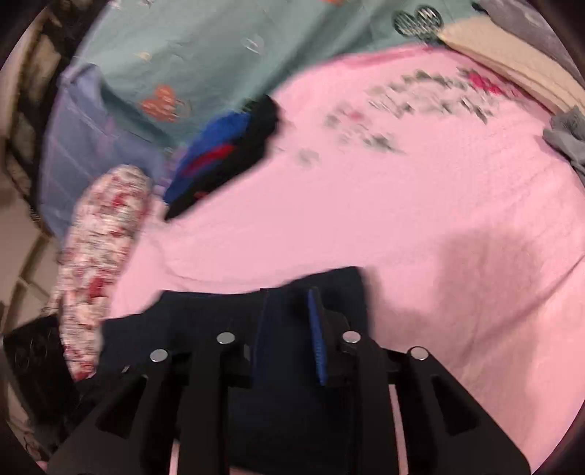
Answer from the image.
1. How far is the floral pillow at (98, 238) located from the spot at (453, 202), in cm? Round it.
roughly 78 centimeters
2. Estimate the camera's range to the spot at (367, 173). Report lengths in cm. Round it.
roughly 23 centimeters
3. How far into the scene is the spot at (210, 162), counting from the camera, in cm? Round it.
roughly 39 centimeters
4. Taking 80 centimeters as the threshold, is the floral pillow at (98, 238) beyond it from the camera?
no
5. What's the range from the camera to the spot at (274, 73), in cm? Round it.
roughly 44 centimeters
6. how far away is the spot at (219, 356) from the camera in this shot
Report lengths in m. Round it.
roughly 0.07 meters
